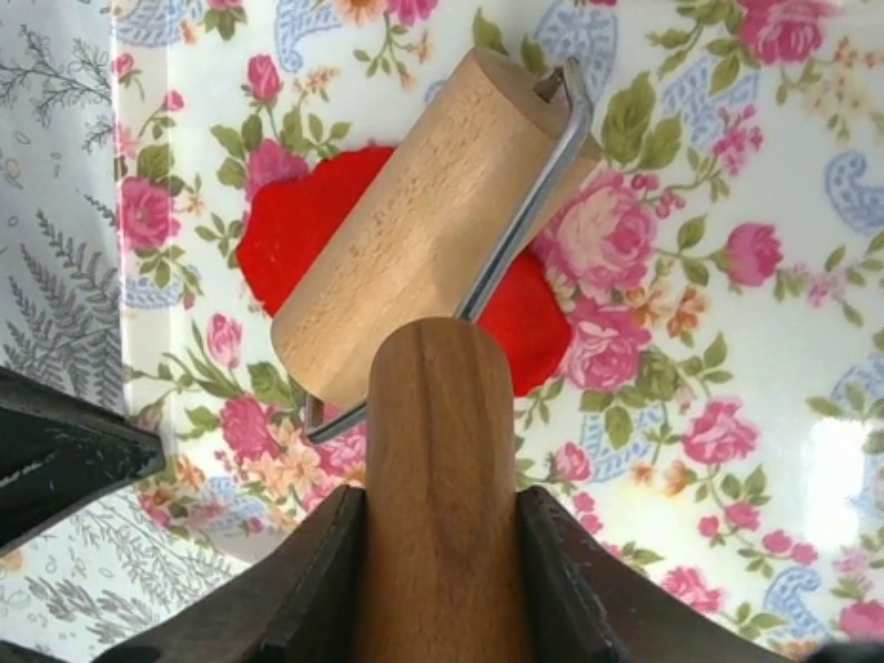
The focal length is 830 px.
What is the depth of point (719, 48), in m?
0.197
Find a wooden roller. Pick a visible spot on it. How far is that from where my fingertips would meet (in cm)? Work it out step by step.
Where the fingertips would meet: at (442, 505), depth ≈ 14.9 cm
Wooden roller: at (390, 276), depth ≈ 20.0 cm
Forward = object depth − fingertip depth = 20.0 − 14.9 = 5.1 cm
Right of the fingertips ≈ -1.3 cm
Down from the fingertips ≈ -4.9 cm
Straight-line distance = √(forward² + right² + down²) = √(5.1² + (-1.3)² + (-4.9)²) = 7.2 cm
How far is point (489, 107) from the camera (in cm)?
17.7
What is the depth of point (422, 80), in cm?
23.2
